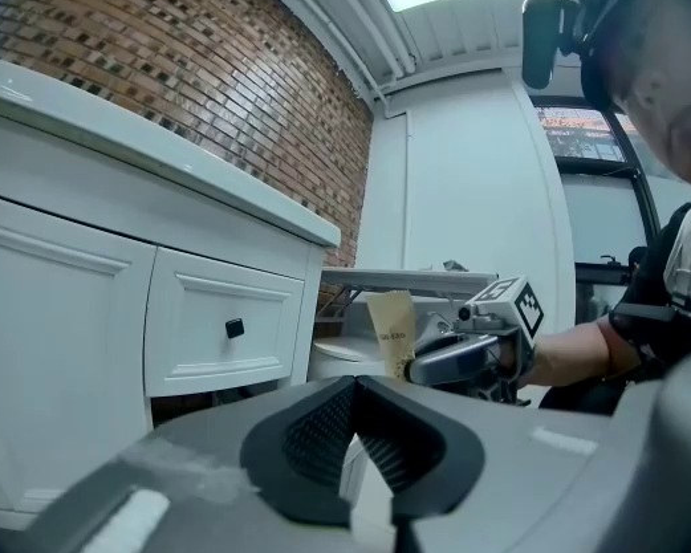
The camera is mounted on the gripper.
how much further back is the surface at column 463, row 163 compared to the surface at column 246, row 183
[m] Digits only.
0.770
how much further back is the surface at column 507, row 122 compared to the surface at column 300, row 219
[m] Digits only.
0.533
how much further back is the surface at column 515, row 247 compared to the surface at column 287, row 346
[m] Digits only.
0.443
